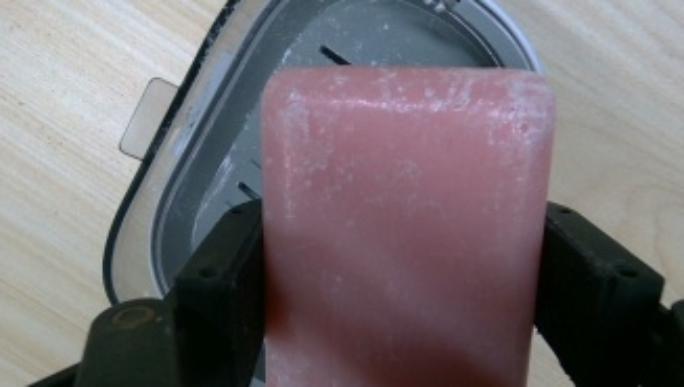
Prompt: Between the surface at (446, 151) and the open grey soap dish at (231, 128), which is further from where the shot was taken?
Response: My answer is the open grey soap dish at (231, 128).

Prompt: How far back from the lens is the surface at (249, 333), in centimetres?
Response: Approximately 7.5 cm.

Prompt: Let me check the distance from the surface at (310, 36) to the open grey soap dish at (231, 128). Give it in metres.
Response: 0.036 m

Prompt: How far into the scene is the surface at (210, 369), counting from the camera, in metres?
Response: 0.071 m from the camera.

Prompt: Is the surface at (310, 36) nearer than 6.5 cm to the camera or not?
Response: no

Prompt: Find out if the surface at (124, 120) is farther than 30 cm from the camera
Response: no

